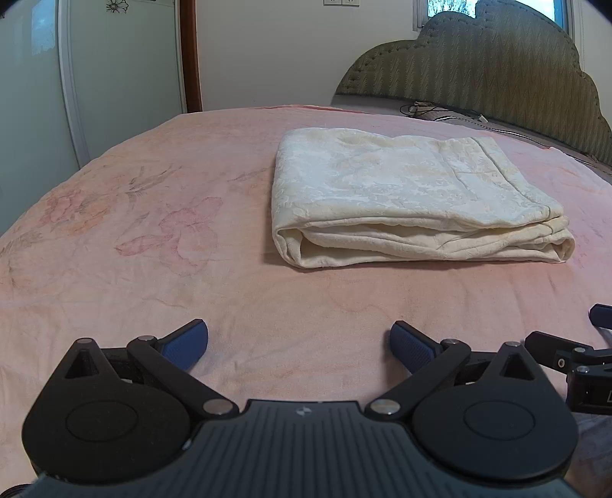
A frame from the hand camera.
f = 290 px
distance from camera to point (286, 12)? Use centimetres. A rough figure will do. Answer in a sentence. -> Its depth is about 108 centimeters.
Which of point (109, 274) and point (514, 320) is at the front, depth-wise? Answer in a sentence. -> Point (514, 320) sits closer.
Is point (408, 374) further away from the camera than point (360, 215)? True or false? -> False.
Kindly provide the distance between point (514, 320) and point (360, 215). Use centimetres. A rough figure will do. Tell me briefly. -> 12 centimeters or so.
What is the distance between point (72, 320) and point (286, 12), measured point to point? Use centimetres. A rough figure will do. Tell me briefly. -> Around 161 centimeters, point to point.
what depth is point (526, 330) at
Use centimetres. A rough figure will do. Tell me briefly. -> 13 centimeters.
